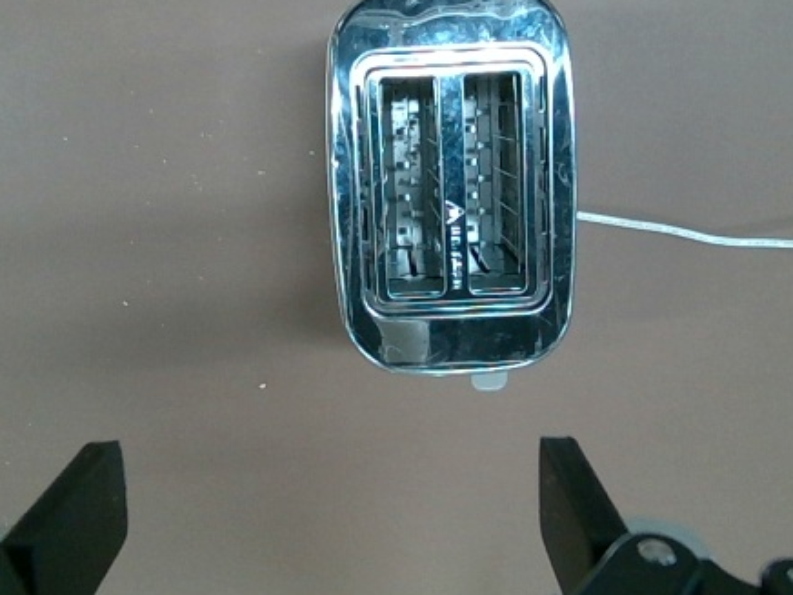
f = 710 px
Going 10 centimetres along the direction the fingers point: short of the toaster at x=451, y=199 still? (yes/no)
Yes.

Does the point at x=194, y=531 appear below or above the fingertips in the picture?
The point at x=194, y=531 appears below the fingertips in the picture.

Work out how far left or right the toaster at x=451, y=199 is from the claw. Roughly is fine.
The left-right offset of the toaster at x=451, y=199 with respect to the end effector is 6 centimetres to the right.

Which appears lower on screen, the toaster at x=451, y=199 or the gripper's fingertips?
In the image, the gripper's fingertips appear lower than the toaster at x=451, y=199.

